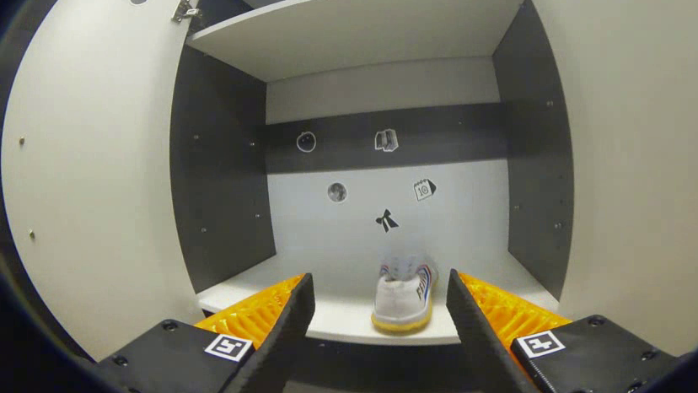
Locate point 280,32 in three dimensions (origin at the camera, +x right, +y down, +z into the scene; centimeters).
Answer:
(-10.8, -26.3, 31.1)

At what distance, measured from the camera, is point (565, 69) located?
6.61 inches

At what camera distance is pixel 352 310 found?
0.31 meters

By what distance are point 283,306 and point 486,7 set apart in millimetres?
411

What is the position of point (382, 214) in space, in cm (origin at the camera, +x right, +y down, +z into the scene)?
(6.2, 3.9, 49.7)

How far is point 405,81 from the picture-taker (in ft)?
1.51

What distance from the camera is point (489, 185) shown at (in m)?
0.44

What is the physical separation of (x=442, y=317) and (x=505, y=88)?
1.383ft

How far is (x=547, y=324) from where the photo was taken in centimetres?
7.6

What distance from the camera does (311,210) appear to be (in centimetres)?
53.3

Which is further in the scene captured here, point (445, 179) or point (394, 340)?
point (445, 179)

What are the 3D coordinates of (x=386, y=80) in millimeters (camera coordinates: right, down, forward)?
(69, -252, 468)

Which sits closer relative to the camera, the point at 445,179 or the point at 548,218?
the point at 548,218

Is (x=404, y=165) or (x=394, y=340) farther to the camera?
(x=404, y=165)

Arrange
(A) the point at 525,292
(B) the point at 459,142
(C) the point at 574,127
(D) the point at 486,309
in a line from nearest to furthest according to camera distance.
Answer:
(D) the point at 486,309 < (C) the point at 574,127 < (A) the point at 525,292 < (B) the point at 459,142

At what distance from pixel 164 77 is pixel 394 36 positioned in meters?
0.35

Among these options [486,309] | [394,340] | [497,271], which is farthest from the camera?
[497,271]

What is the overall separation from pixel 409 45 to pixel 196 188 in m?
0.43

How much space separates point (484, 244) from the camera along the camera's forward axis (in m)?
0.46

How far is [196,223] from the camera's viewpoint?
0.35m

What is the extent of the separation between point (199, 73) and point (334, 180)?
1.075 feet

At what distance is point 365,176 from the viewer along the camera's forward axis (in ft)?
1.63

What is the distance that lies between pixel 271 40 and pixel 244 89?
0.15m
